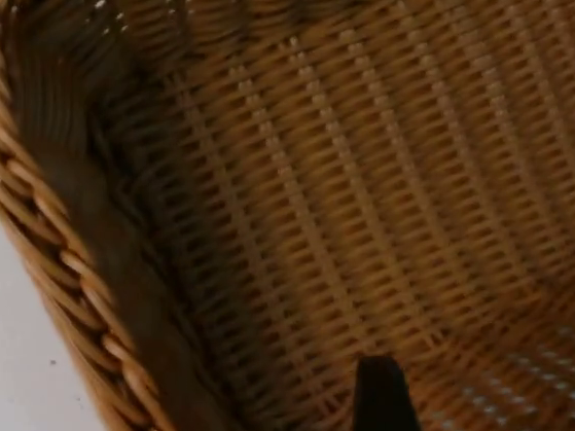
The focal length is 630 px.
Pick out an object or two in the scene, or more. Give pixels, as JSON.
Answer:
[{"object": "basket", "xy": [360, 218]}]

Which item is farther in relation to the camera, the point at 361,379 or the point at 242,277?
the point at 242,277

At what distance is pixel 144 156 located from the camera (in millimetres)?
213

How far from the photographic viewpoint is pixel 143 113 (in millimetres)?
214

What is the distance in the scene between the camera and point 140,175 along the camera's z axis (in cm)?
21.2

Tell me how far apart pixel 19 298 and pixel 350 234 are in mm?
115

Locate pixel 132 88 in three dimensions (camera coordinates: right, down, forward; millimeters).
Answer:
(-52, -43, 214)

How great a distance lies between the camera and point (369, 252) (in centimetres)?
23.4

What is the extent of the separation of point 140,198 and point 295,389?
0.085 metres

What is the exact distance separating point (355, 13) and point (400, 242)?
8.8 centimetres

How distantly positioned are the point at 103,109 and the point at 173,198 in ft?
0.121

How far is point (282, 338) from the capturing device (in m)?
0.221

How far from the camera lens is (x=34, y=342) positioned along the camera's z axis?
0.658ft

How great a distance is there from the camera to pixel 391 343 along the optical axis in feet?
0.763

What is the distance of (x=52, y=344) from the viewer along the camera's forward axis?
20.2 centimetres

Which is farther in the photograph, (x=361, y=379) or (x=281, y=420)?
(x=281, y=420)

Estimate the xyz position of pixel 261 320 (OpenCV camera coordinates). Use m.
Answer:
(-0.009, 0.037, 0.220)

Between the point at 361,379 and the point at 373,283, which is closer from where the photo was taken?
the point at 361,379
